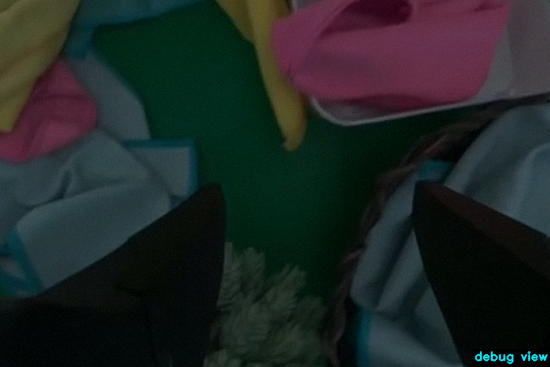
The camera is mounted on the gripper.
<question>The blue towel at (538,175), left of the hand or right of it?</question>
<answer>Right.</answer>
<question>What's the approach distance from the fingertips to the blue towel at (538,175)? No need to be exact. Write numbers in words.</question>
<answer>One hundred fifty-three millimetres.</answer>
